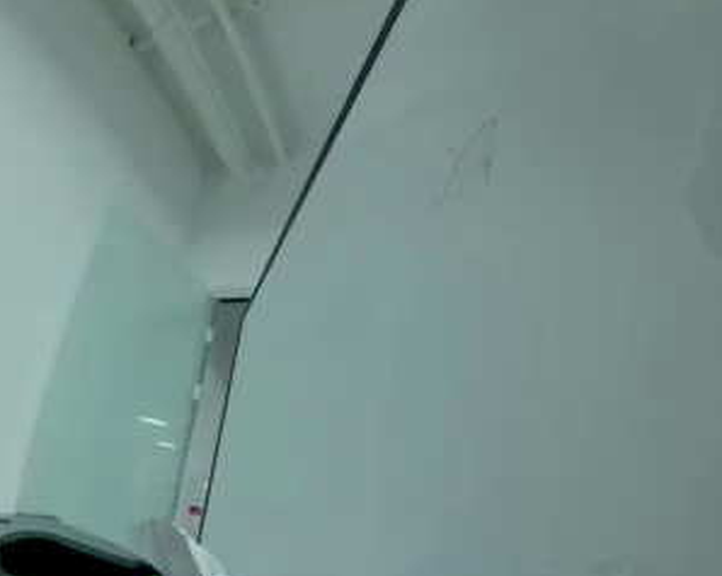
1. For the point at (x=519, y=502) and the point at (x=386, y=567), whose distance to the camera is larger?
My answer is the point at (x=386, y=567).
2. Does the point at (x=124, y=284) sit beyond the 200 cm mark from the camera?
no
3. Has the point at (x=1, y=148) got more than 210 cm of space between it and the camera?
no
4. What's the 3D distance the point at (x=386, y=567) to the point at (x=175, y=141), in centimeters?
It's about 253 cm.
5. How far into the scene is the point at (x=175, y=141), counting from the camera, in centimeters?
214 cm or so.
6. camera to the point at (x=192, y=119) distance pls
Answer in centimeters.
Roughly 228 cm.
